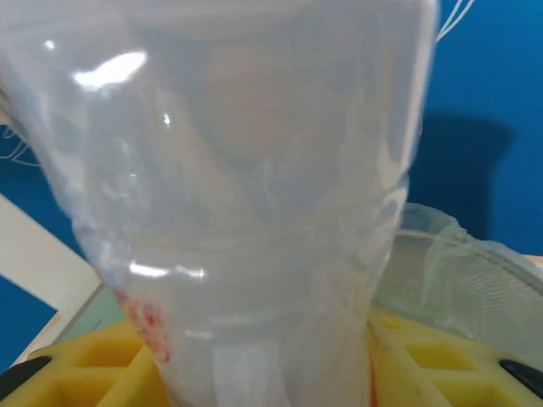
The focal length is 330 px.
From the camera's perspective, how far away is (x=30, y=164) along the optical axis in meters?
0.645

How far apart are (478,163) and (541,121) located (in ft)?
0.199

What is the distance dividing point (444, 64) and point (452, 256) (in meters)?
0.152

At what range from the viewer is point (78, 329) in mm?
684

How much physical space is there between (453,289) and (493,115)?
0.489ft

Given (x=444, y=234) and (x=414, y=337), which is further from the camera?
(x=444, y=234)

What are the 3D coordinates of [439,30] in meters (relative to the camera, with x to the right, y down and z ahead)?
(0.128, -0.130, 0.248)

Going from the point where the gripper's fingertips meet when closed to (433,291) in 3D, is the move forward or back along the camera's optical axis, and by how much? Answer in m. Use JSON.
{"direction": "forward", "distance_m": 0.198}

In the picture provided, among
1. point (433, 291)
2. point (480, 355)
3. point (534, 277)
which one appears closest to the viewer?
point (480, 355)

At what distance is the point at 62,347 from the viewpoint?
68 mm

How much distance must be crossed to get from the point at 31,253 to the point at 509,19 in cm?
80.1

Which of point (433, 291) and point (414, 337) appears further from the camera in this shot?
point (433, 291)

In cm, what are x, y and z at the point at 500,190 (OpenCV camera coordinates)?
(22.7, -1.3, 32.6)

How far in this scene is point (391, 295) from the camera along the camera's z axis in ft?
1.053

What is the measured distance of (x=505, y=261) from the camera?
0.726 feet

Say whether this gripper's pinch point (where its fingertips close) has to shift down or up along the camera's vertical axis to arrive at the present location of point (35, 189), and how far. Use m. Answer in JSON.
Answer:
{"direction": "up", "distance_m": 0.062}

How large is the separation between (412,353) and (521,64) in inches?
10.39

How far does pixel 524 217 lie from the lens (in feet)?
1.105

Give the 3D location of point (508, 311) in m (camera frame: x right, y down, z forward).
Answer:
(0.173, 0.078, 0.239)

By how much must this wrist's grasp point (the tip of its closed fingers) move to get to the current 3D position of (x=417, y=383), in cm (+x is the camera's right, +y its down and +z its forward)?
(2.5, -0.2, -3.6)

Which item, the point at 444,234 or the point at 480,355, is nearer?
the point at 480,355

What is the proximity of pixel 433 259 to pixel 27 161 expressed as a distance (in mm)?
722

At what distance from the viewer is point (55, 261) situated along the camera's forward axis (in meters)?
0.692

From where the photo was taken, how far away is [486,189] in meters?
0.331

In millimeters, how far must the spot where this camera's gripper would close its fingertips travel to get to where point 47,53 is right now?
155

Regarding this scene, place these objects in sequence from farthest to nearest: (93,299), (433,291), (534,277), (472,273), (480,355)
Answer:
(93,299) → (433,291) → (472,273) → (534,277) → (480,355)

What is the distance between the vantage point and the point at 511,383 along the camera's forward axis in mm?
57
